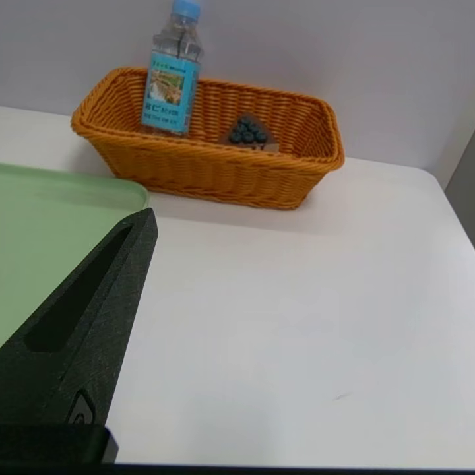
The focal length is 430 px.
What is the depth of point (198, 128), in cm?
60.3
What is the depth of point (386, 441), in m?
0.322
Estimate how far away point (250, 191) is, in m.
0.499
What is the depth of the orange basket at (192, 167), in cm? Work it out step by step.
Actual span ≈ 28.7 cm
Edge pixels: (72, 117), (343, 161)
Span in pixels = √((343 - 72)² + (161 - 117)²) = 275 px
Depth = focal length × actual span / span in pixels = 430 × 28.7 / 275 = 44.9 cm
